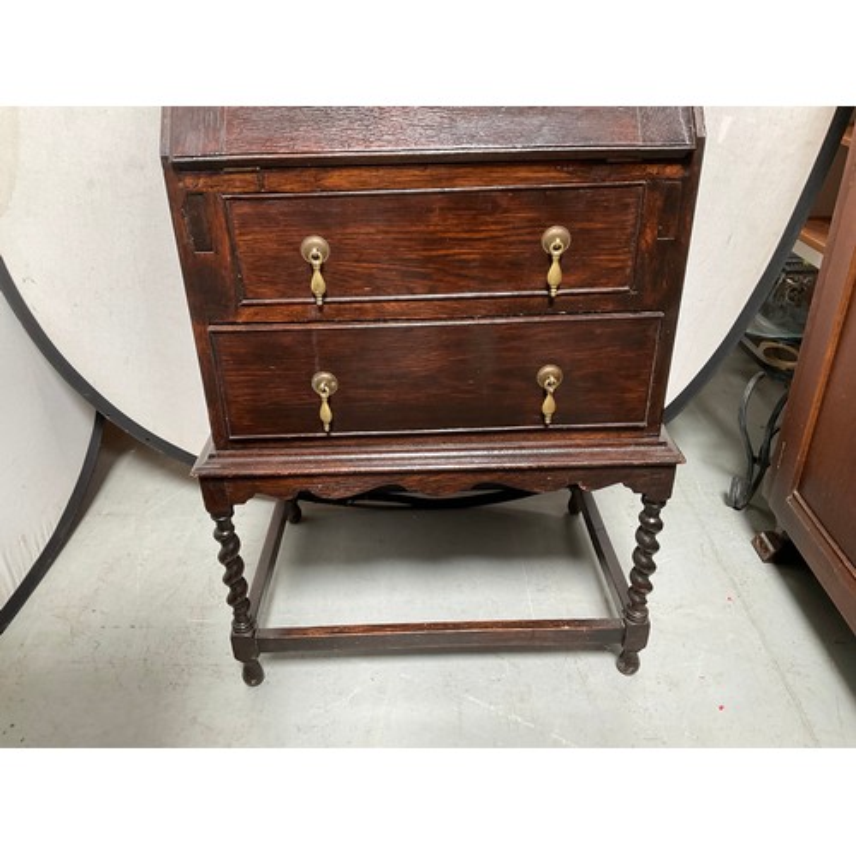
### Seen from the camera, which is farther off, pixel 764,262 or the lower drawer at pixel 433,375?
pixel 764,262

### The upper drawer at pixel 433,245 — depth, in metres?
around 1.47m

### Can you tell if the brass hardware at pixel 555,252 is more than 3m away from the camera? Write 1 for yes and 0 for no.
0

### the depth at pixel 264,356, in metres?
around 1.54m

